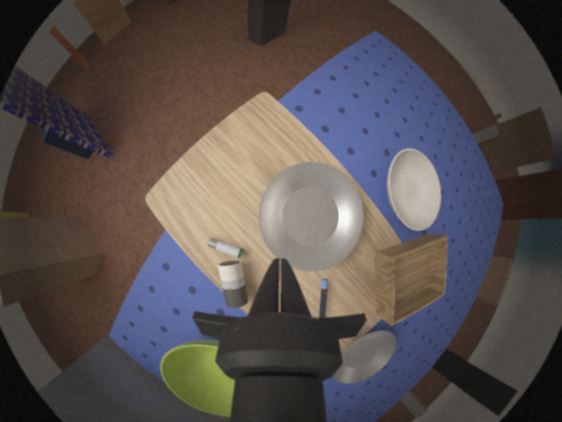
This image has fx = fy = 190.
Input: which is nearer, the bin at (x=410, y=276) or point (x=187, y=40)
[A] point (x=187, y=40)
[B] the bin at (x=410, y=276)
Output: B
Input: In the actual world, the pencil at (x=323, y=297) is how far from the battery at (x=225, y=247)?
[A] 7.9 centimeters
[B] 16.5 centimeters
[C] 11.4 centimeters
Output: B
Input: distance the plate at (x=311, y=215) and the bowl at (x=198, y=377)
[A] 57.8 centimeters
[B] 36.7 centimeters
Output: B
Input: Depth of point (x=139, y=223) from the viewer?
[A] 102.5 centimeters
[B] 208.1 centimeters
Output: A
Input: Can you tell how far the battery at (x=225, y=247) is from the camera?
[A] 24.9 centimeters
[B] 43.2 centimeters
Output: A
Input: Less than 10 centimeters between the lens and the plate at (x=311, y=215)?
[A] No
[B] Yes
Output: A
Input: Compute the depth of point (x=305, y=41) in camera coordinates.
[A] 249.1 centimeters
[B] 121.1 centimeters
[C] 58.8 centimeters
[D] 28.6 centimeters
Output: B
